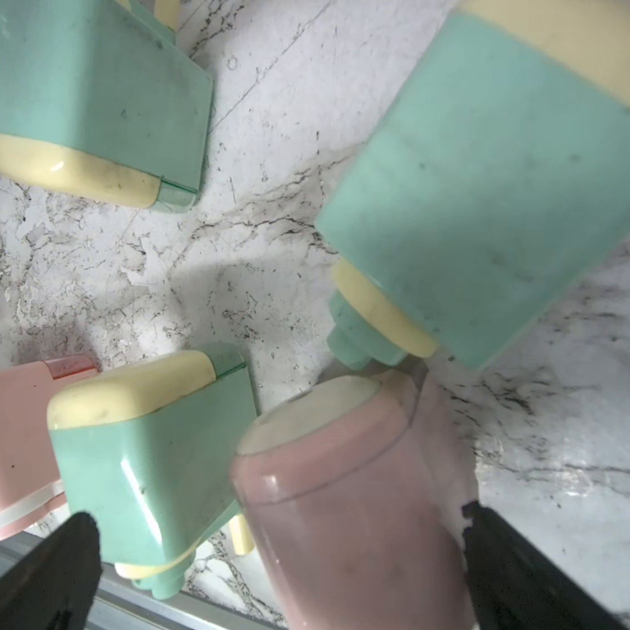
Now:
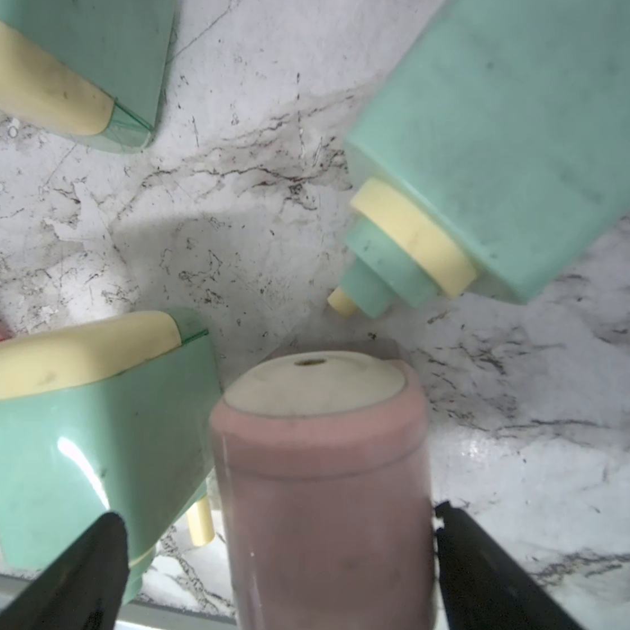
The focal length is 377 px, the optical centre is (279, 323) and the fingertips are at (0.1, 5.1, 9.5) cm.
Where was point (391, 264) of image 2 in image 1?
[359, 330]
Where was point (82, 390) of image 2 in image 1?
[127, 424]
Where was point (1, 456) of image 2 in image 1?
[75, 471]
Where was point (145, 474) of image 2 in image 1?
[179, 492]
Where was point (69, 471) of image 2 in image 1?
[119, 487]
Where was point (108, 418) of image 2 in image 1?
[147, 446]
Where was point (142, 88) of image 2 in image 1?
[185, 162]
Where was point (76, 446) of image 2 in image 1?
[124, 467]
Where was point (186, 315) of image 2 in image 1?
[226, 350]
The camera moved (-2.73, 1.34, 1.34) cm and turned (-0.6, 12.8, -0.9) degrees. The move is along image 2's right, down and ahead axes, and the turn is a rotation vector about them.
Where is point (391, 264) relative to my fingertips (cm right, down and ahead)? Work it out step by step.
Same point in image 1: (359, 330)
Lens distortion: small
With the camera's turn undone = (359, 330) rotated by (0.6, -12.8, 0.9) degrees = (274, 327)
Parallax in x = 274 - 391 = -117 px
Pixels from centre = 274 - 279 = -5 px
Depth = (focal length * move right - pixels from centre * move ahead) / parallax = (377 * (-2.73) - (-5) * 1.34) / (-117) = (-1029.21 - (-6.7)) / (-117) = -1022.51 / (-117) = 8.7 cm
Right of the camera = (x - centre x) * depth / focal length = (391 - 279) * 8.7 / 377 = 2.6 cm
Down from the camera = (y - centre y) * depth / focal length = (264 - 323) * 8.7 / 377 = -1.4 cm
From the fingertips = (right, down, depth) - fingertips = (2.6, -1.4, 8.7) - (0.1, 5.1, 9.5) = (2.5, -6.5, -0.8) cm
Is that point where the fingertips would close? no
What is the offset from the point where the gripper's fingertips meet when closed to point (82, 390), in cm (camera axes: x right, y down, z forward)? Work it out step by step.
Same point in image 1: (127, 424)
Lens distortion: small
With the camera's turn undone = (127, 424) rotated by (0.6, -12.8, 0.9) degrees = (16, 429)
Parallax in x = 16 - 82 = -66 px
Pixels from centre = 16 - 279 = -263 px
Depth = (focal length * move right - pixels from centre * move ahead) / parallax = (377 * (-2.73) - (-263) * 1.34) / (-66) = (-1029.21 - (-352.42)) / (-66) = -676.79 / (-66) = 10.3 cm
Right of the camera = (x - centre x) * depth / focal length = (82 - 279) * 10.3 / 377 = -5.4 cm
Down from the camera = (y - centre y) * depth / focal length = (390 - 323) * 10.3 / 377 = 1.8 cm
From the fingertips = (right, down, depth) - fingertips = (-5.4, 1.8, 10.3) - (0.1, 5.1, 9.5) = (-5.5, -3.3, 0.8) cm
Is that point where the fingertips would close? no
